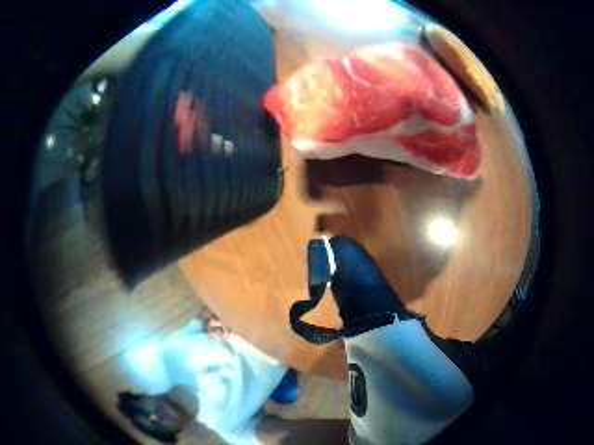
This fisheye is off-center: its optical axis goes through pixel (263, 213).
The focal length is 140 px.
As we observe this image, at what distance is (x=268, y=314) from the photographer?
20.0 centimetres

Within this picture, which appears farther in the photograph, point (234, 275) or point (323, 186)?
point (234, 275)

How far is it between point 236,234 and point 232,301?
0.15 metres

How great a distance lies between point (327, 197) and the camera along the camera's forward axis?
0.13 metres

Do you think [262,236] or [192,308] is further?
[192,308]

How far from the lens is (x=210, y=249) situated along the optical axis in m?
0.25

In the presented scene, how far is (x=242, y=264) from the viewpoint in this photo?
20.8cm

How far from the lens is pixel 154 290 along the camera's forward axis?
0.67 meters

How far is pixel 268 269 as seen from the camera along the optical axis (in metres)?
0.18

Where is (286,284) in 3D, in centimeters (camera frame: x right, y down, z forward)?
(2.9, 9.2, 17.0)

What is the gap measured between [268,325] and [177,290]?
819 millimetres

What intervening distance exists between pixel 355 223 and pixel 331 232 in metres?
0.03

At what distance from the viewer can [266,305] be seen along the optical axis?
198 mm

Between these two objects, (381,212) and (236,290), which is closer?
(381,212)

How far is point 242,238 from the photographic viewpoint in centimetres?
19.8

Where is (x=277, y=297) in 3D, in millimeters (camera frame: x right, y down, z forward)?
(19, 119, 183)

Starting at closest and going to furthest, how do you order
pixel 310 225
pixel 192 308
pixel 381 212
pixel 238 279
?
pixel 381 212
pixel 310 225
pixel 238 279
pixel 192 308

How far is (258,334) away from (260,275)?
0.523ft

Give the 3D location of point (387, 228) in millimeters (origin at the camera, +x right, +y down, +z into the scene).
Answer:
(108, 14, 101)

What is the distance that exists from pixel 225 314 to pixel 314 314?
0.737 ft

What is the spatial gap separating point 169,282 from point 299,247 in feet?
3.23

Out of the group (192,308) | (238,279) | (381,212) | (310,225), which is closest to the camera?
(381,212)

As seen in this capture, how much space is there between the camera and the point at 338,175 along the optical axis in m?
0.12
